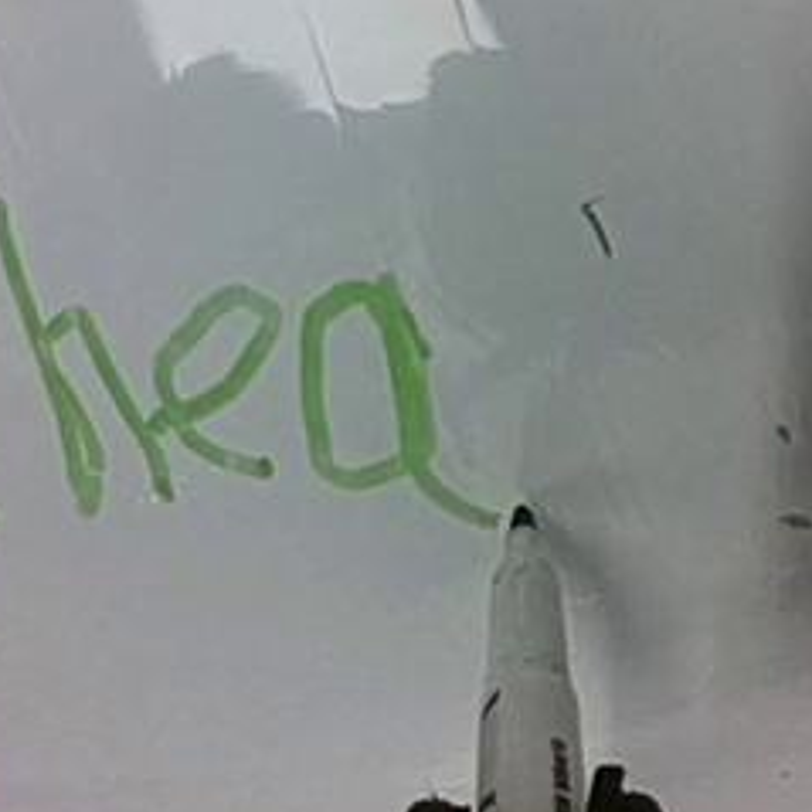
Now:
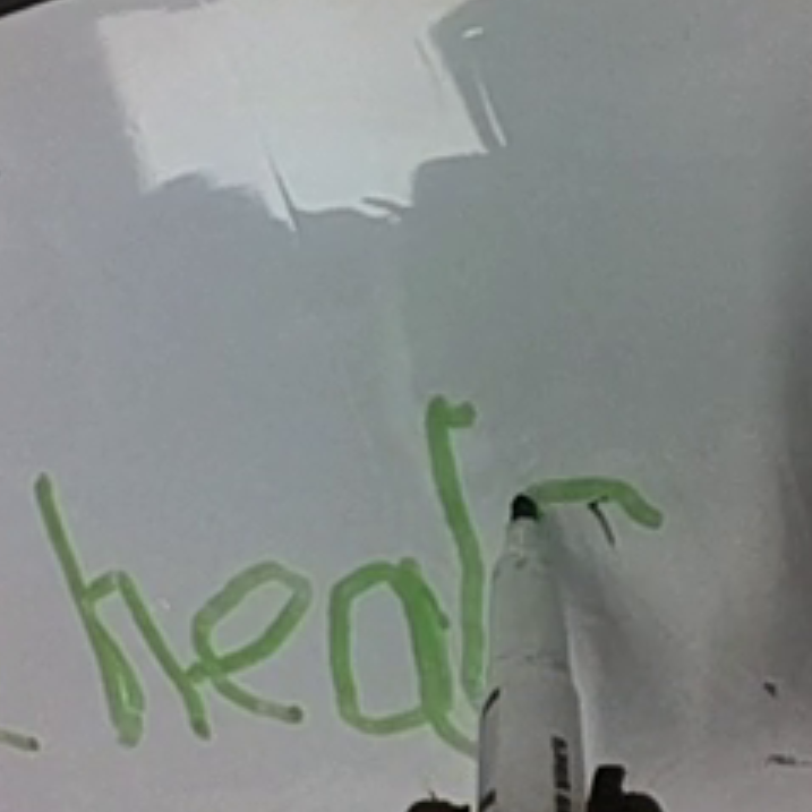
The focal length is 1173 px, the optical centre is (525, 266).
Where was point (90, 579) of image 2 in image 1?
[47, 318]
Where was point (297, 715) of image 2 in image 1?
[267, 468]
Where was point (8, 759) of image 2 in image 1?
out of view
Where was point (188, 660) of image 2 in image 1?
[150, 408]
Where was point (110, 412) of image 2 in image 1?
[70, 122]
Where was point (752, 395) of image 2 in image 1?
[758, 79]
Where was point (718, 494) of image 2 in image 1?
[723, 194]
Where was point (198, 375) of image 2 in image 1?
[163, 72]
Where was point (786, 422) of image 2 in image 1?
[795, 111]
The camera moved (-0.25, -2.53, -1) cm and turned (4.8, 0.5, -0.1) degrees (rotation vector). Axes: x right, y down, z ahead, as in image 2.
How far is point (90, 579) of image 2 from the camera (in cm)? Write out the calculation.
Match in image 1: (47, 318)
Lens distortion: too large to triangulate
Estimated depth: about 15.4 cm
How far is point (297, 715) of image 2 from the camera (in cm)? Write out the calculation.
Match in image 1: (267, 468)
Lens distortion: too large to triangulate
Estimated depth: about 15.7 cm
